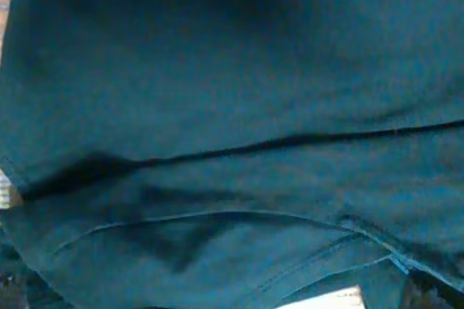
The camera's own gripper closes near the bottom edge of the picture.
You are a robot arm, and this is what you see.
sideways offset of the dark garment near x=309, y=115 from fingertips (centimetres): 4.8 to the right
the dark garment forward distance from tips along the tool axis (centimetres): 10.9
